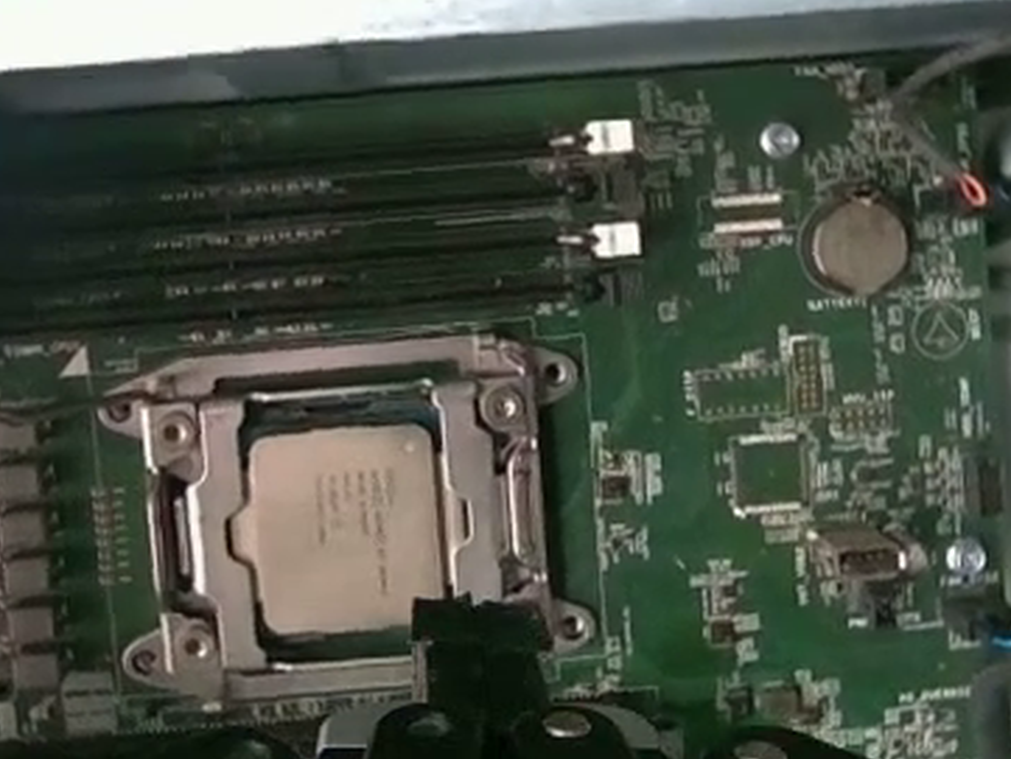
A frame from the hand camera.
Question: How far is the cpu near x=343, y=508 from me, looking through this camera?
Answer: That's 0.236m.

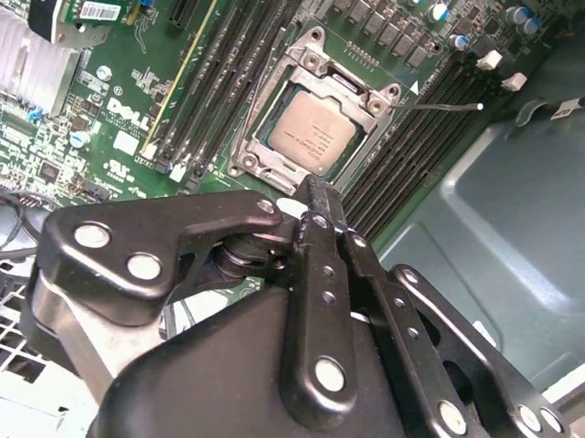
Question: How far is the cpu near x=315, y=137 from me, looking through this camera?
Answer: That's 0.223m.

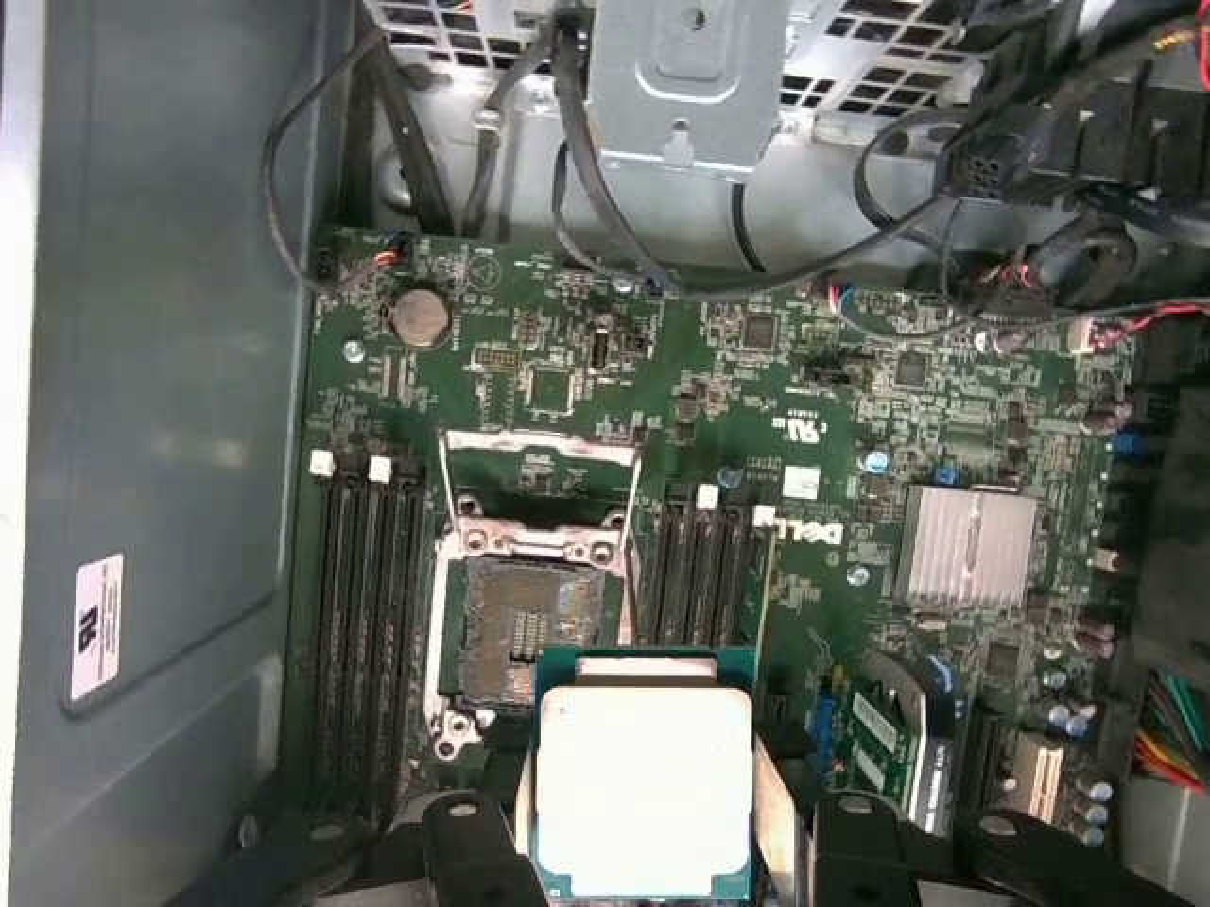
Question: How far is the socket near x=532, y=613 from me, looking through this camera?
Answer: That's 0.281m.

